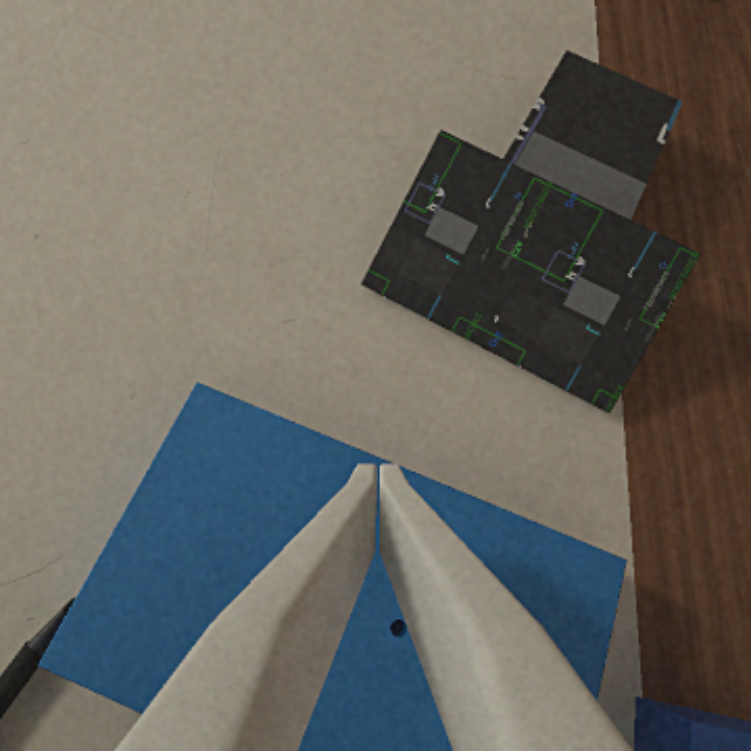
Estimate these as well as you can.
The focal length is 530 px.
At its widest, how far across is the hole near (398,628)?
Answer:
about 0.5 cm
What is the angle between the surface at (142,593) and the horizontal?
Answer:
about 0°
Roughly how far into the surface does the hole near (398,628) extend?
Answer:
about 0.8 cm
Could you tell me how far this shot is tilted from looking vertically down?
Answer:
about 20°
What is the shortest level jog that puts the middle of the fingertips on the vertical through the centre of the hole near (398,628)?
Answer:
about 3.9 cm
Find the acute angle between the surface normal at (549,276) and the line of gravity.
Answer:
about 24°
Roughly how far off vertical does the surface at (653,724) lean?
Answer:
about 0°
